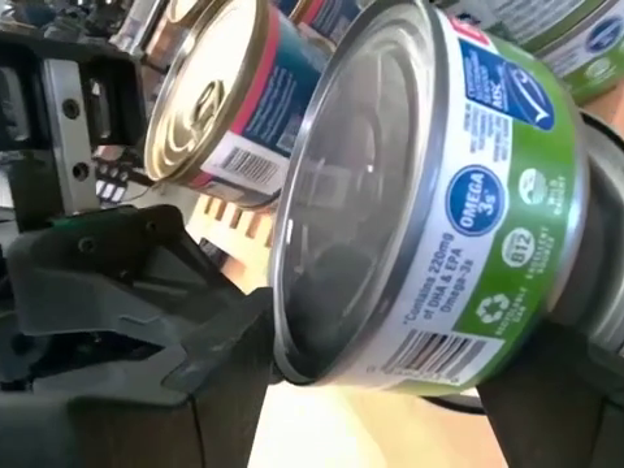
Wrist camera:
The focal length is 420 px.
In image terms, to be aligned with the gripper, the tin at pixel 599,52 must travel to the left.
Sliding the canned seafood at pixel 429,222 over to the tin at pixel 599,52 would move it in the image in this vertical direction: up.
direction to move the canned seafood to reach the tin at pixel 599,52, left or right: right
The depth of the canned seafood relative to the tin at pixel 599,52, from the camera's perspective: closer.
